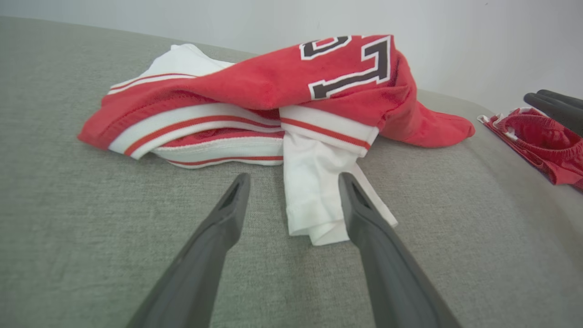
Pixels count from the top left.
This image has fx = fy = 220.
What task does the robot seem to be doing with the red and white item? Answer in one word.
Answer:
folding
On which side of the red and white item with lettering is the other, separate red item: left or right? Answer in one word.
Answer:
right
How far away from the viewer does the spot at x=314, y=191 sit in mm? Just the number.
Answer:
138
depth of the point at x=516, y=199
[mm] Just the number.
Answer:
252
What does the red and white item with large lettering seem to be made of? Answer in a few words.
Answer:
soft fabric
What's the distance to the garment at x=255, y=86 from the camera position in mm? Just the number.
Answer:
130
